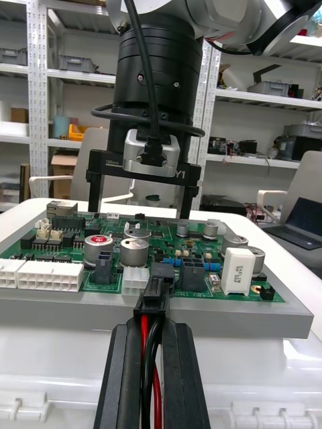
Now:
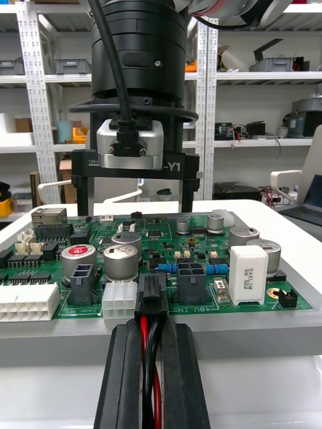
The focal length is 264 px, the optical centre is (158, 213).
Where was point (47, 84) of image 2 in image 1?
[48, 77]
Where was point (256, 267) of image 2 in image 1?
[245, 265]
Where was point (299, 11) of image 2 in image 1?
[299, 42]
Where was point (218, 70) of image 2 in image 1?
[218, 87]
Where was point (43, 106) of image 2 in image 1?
[42, 99]
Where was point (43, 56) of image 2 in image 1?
[48, 50]
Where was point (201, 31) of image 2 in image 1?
[206, 47]
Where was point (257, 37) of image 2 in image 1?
[258, 61]
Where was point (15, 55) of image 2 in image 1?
[19, 45]
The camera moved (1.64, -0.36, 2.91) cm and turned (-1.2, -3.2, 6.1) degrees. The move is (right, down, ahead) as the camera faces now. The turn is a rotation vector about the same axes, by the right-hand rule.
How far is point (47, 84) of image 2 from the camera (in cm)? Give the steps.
In image 1: (48, 77)
Lens distortion: small
Corrected for the turn = (48, 77) rotated by (1.2, 3.2, -6.1) degrees = (50, 85)
Disparity in x = 50 - 47 = 3 px, too small to triangulate
Estimated depth: about 218.6 cm
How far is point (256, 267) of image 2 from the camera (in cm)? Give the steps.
In image 1: (245, 265)
Lens distortion: small
Corrected for the turn = (245, 265) rotated by (1.2, 3.2, -6.1) degrees = (266, 250)
Disparity in y = 250 - 267 = -17 px
Pixels from centre = 250 - 213 = 37 px
Depth = (focal length * move down - pixels from centre * move ahead) / disparity = (264 * (-0.36) - 37 * 2.91) / (-17) = (-95.04 - 107.67) / (-17) = -202.71 / (-17) = 11.9 cm
